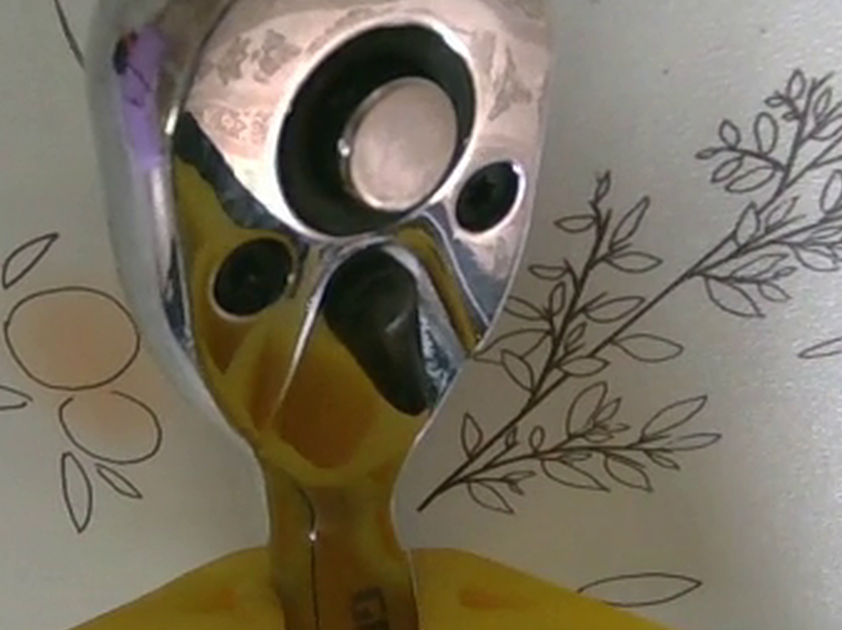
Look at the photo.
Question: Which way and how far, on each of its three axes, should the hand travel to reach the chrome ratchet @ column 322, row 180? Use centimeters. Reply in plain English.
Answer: Looks like 0.2 cm to the left, 4.9 cm up and 1.4 cm back.

